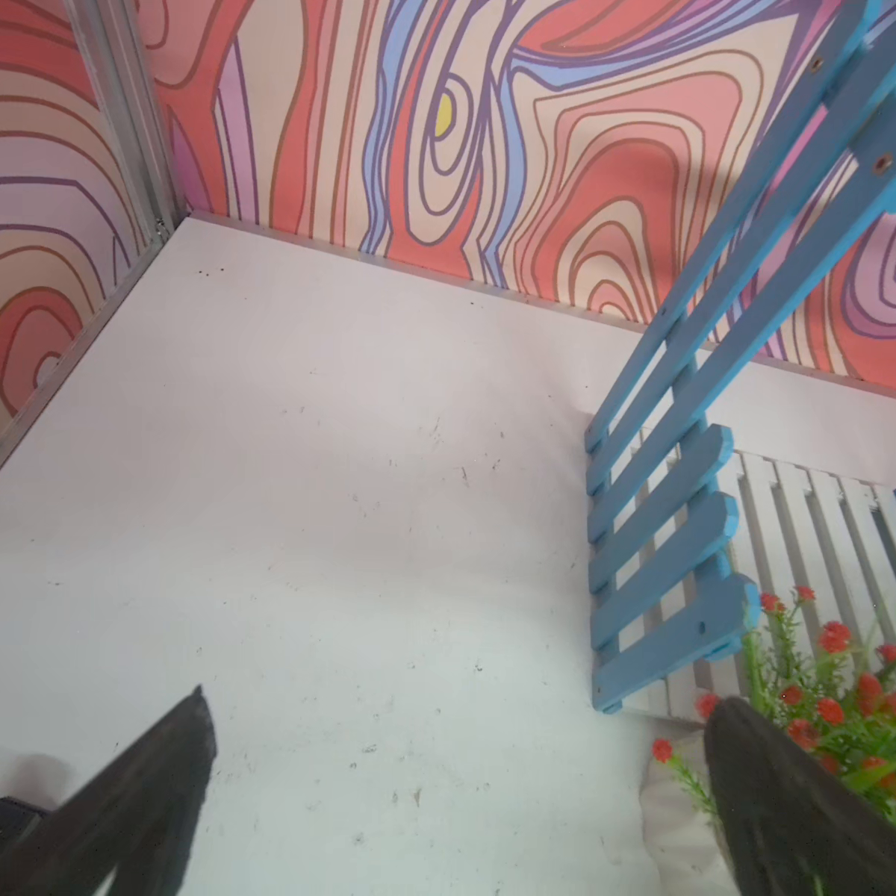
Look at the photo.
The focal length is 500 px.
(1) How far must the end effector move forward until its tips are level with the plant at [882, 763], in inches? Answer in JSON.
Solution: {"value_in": 2.0}
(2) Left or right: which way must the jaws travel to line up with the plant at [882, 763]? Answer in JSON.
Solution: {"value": "right"}
